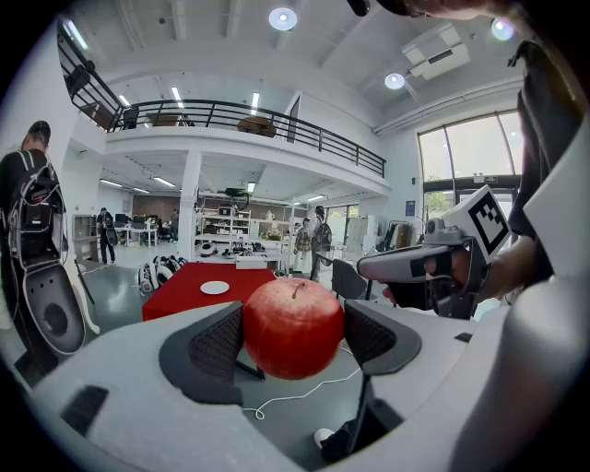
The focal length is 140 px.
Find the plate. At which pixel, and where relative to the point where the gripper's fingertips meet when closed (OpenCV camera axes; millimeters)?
[215, 287], offset (-454, 247, 587)

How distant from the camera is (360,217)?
4853mm

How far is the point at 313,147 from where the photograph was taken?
3.148 meters

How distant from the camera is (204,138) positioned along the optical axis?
81.45 inches

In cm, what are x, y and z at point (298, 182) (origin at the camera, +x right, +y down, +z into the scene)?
(13.5, -178.5, 468.3)

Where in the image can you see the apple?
[292,327]

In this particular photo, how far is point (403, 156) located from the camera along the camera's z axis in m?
3.465

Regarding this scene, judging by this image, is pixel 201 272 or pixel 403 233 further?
pixel 403 233

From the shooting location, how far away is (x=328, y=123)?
10.938 feet

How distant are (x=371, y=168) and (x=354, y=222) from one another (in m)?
2.018

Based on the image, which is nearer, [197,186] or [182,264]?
[182,264]

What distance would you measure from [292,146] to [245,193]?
4.552 ft

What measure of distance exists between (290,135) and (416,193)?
3.842 m

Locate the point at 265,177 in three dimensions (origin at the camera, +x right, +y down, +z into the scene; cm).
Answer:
(-93.0, -185.9, 432.5)

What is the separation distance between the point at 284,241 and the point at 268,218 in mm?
615

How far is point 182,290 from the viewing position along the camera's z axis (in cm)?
59.0

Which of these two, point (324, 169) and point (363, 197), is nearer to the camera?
point (324, 169)

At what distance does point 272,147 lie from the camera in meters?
2.535

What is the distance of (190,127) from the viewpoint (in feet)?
6.106
